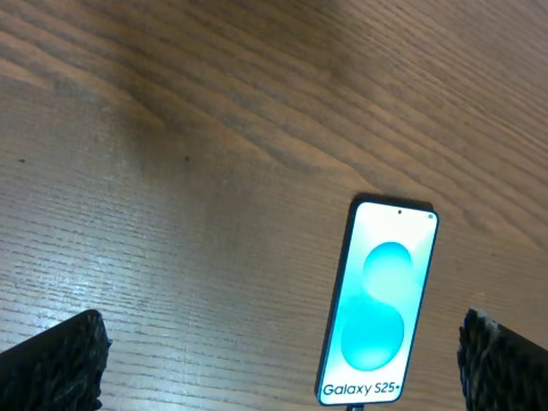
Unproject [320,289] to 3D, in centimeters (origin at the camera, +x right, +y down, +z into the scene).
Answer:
(3.3, 6.0, 26.6)

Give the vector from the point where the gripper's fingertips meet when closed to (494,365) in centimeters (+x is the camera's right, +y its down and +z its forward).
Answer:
(4.7, 0.2, -1.4)

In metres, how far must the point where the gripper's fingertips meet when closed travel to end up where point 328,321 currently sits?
0.18

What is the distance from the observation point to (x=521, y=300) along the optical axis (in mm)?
332

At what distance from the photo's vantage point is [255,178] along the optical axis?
241 millimetres

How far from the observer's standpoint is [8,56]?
0.635 ft

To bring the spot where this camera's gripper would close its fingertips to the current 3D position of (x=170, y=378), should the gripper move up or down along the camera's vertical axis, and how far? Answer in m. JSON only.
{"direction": "down", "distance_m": 0.078}

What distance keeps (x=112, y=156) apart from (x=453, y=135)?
24.5cm

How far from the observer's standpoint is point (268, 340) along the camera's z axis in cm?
25.9

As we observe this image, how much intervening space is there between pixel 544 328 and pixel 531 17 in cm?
28.5

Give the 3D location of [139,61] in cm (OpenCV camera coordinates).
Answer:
(-7.5, -8.1, 21.2)

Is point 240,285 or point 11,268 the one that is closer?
point 11,268

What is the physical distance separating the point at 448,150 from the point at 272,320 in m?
0.19

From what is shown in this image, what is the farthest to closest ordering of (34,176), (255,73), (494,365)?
(255,73), (34,176), (494,365)

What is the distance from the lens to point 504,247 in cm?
31.7

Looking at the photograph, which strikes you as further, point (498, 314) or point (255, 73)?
point (498, 314)

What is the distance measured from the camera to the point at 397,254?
272 millimetres

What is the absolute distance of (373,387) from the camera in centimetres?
28.1

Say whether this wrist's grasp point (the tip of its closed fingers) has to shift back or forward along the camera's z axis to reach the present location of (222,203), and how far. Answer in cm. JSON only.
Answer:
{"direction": "forward", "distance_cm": 14.1}

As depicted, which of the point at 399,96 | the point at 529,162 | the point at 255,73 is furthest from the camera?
the point at 529,162

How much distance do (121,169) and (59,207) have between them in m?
0.04

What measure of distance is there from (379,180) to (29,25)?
0.750 feet

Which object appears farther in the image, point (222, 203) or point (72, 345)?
point (222, 203)

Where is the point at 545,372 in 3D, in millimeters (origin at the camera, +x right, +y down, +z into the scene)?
(50, 31, 65)

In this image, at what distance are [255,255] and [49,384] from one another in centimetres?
17.5

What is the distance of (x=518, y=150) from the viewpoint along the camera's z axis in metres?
0.31

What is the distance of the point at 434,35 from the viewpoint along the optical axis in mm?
267
